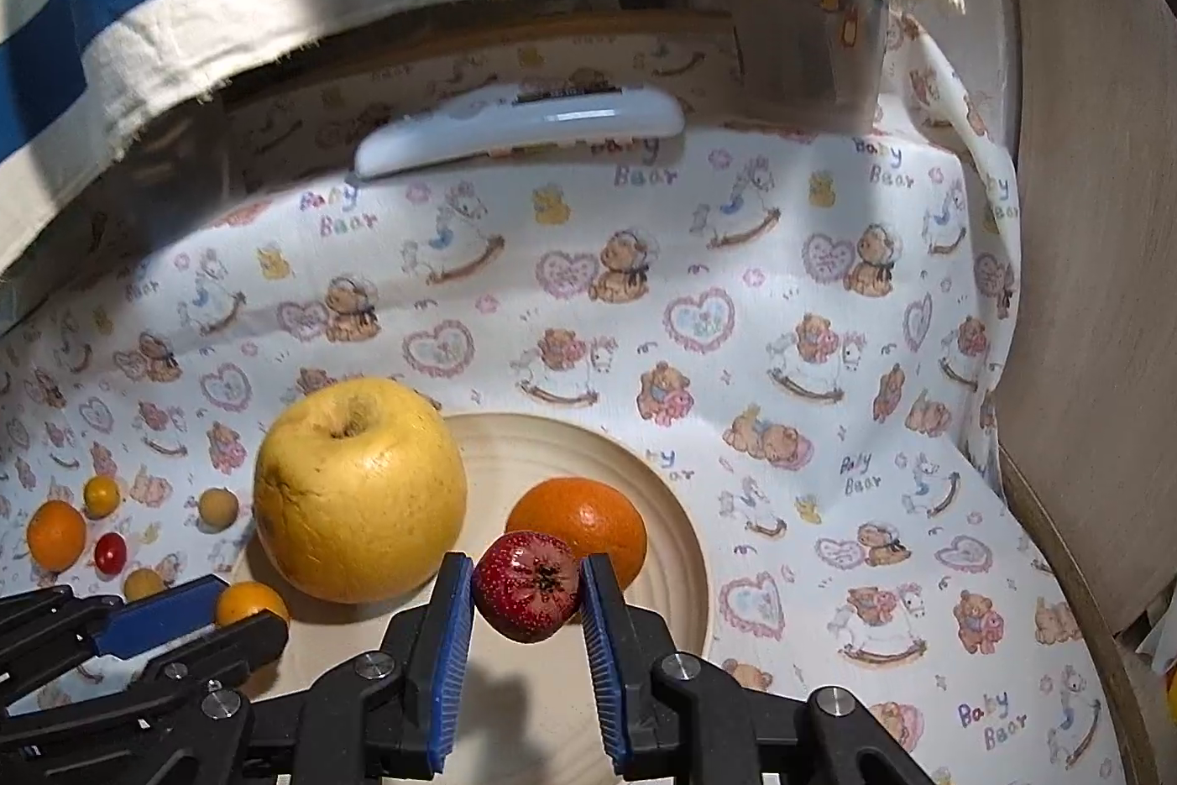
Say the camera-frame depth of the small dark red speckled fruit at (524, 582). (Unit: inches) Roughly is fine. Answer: 4 in
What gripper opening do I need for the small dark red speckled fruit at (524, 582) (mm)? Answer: 25 mm
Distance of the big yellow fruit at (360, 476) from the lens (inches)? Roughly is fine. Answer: 6 in
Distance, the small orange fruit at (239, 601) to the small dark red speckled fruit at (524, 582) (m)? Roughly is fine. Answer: 0.11 m
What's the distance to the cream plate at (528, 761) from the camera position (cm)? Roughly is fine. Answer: 15 cm
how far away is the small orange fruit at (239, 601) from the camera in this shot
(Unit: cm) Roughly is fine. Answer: 16 cm
